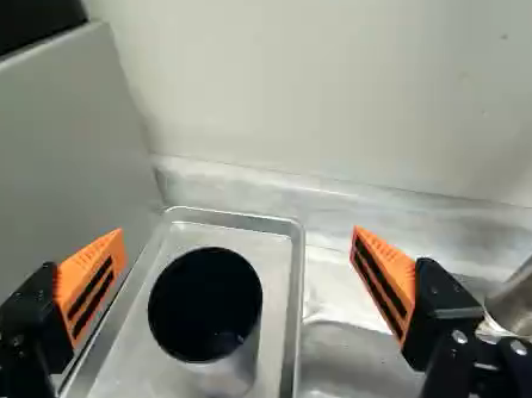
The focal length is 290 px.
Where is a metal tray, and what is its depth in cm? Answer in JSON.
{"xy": [127, 393], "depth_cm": 30.9}
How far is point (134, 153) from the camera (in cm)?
36.2
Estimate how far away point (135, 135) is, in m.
0.359
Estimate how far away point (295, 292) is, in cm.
37.0
